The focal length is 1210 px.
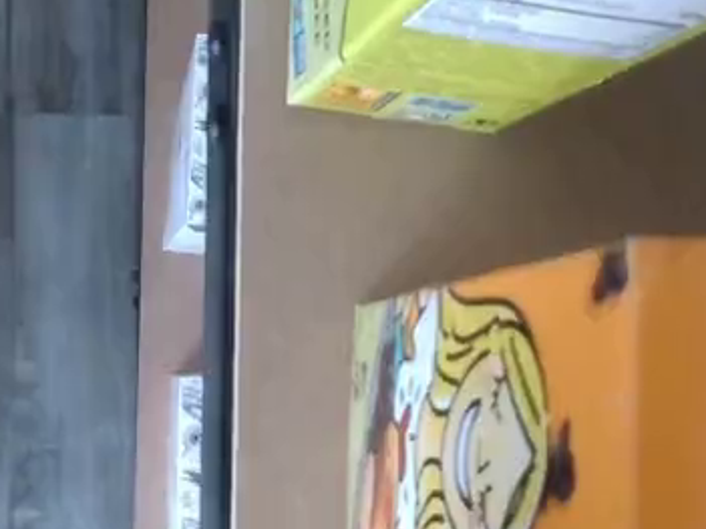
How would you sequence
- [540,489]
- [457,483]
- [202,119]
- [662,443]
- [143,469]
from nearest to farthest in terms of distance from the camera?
[662,443], [540,489], [457,483], [202,119], [143,469]

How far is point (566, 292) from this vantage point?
0.468 ft

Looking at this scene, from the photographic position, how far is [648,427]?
12.6 centimetres

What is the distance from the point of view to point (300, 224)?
265mm

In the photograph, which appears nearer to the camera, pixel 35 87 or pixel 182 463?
pixel 182 463

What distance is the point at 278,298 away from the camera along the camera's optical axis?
26.3 centimetres

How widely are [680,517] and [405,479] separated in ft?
0.28

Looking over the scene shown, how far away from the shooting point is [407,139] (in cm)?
27.1

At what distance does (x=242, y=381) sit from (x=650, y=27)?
11.8 centimetres

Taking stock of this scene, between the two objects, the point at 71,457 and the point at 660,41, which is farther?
the point at 71,457

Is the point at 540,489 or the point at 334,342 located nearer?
the point at 540,489

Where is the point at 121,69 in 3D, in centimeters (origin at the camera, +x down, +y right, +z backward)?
(-16.0, -19.0, -98.7)

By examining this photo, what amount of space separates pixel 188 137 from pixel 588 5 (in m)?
0.59

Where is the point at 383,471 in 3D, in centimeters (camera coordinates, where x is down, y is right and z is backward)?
(3.8, 0.6, -22.4)

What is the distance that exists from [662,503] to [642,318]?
19 millimetres

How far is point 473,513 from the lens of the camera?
0.557ft

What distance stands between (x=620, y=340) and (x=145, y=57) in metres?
0.90

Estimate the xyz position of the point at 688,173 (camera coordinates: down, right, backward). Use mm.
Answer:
(-21, 79, -284)

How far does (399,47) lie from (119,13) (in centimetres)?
82.3

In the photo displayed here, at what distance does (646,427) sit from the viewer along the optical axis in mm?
126

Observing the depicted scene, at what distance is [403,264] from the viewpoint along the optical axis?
0.27m

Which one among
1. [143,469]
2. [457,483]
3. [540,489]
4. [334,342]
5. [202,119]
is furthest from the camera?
[143,469]

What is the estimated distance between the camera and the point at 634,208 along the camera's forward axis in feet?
0.92
